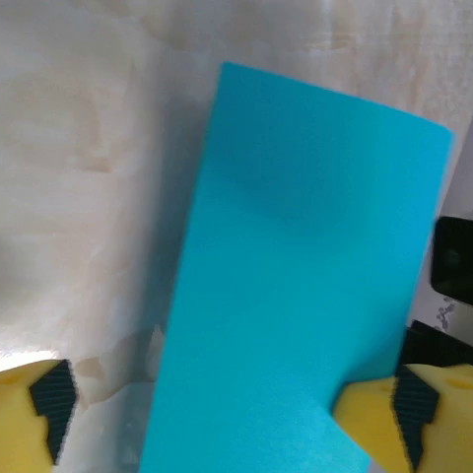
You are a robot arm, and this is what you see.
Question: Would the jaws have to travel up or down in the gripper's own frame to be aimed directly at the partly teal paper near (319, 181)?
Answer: up

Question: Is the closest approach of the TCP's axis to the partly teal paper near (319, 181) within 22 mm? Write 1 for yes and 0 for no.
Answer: 0

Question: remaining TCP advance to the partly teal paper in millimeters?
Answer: approximately 50 mm

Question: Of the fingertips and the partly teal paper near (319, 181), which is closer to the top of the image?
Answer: the partly teal paper near (319, 181)

